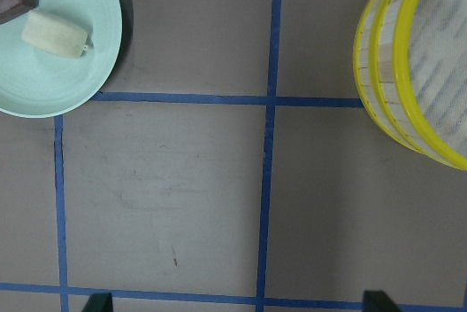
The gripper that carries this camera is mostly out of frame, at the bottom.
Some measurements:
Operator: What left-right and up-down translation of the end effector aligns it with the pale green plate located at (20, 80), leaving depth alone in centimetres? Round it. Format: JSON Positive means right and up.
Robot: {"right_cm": -22, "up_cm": 11}
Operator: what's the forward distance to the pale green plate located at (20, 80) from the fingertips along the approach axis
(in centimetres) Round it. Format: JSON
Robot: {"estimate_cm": 32}
